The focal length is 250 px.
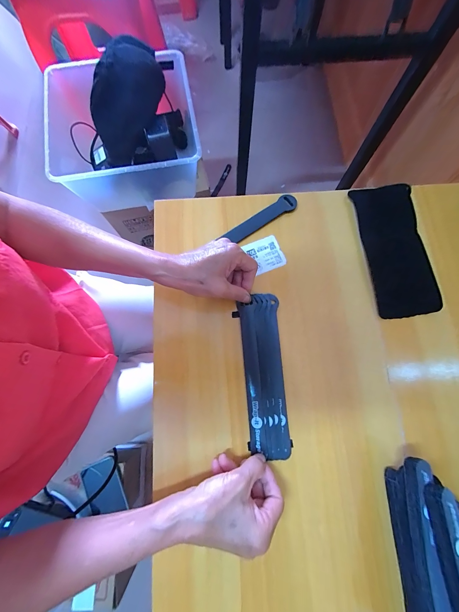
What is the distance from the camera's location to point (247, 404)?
305 mm

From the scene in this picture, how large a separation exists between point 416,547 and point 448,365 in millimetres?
201

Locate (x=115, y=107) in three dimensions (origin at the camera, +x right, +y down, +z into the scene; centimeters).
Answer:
(-22.7, -39.5, 49.7)

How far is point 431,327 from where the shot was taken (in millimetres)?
329

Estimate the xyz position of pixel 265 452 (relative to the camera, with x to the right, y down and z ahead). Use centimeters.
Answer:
(4.2, 17.1, 29.2)

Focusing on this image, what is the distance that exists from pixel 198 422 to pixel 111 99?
0.61 metres

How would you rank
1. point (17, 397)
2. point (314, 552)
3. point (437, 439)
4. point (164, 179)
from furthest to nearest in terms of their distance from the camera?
point (164, 179) → point (437, 439) → point (314, 552) → point (17, 397)

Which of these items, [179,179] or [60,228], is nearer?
[60,228]

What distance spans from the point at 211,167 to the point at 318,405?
1033mm

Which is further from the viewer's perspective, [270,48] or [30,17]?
[30,17]

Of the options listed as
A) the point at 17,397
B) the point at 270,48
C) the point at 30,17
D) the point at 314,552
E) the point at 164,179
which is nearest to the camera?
the point at 17,397

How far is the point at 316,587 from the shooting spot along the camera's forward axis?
10.31 inches

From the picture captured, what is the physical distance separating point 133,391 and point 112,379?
0.175 ft

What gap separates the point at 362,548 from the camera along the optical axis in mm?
271

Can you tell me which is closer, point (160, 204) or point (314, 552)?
point (314, 552)

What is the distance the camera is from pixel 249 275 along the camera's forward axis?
0.32 metres

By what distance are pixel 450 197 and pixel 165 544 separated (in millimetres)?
576

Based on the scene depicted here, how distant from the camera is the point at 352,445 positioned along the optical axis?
0.952 ft

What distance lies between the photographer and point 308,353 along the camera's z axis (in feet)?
1.04

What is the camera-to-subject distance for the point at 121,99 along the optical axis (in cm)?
48.4

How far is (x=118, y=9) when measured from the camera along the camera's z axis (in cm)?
64.8

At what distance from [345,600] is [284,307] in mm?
322

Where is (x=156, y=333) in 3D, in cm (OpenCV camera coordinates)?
(-9.4, 3.5, 32.3)
